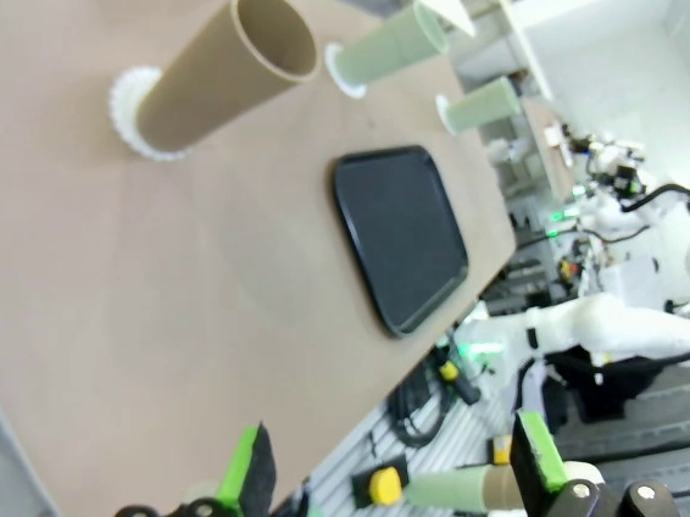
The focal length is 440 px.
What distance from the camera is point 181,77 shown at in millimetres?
303

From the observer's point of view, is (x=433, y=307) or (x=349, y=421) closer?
(x=349, y=421)

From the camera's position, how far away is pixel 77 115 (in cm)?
32.7

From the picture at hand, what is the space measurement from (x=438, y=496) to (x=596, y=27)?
12.983 feet

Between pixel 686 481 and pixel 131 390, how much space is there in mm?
3599

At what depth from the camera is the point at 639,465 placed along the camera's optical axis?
246.6cm

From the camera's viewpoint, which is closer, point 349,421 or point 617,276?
point 349,421

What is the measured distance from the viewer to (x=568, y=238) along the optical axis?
2795mm

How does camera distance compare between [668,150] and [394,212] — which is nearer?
[394,212]

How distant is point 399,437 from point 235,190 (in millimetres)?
560

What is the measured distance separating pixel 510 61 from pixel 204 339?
4042 mm

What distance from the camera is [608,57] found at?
3.28m

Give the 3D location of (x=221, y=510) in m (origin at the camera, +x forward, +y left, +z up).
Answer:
(0.093, 0.030, -0.061)

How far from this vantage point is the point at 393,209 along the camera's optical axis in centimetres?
67.4

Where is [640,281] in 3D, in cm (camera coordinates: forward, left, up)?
(289.9, -228.4, -14.8)

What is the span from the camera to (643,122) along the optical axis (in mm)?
3281

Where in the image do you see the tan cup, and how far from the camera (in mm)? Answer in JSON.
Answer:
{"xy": [222, 70], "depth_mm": 280}

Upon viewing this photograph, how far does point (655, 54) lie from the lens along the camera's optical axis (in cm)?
301.4
